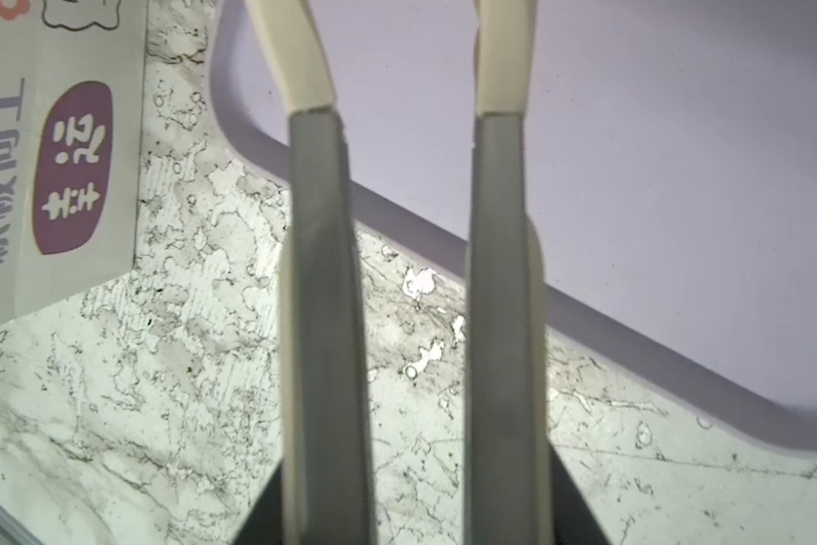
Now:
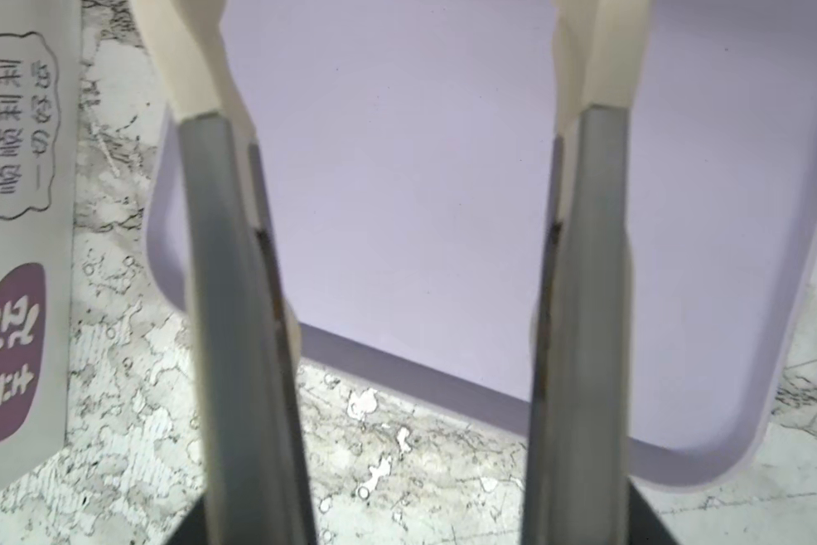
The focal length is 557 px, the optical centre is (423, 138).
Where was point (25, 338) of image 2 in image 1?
[90, 156]
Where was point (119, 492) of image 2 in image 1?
[180, 321]
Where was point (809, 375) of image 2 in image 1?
out of view
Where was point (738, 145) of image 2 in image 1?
out of view
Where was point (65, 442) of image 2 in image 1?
[134, 265]
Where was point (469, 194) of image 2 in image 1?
[570, 64]
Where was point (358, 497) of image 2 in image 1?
[405, 375]
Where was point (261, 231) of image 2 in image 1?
moved
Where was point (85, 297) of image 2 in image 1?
[155, 128]
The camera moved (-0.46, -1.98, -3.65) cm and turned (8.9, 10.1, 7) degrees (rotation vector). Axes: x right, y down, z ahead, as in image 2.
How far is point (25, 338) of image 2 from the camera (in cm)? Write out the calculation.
Same point in image 1: (90, 156)
Lens distortion: small, but non-square pixels can throw off triangulation
Depth: about 24.4 cm
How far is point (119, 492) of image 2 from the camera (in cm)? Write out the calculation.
Same point in image 1: (180, 321)
Lens distortion: small, but non-square pixels can throw off triangulation
Depth: about 27.2 cm
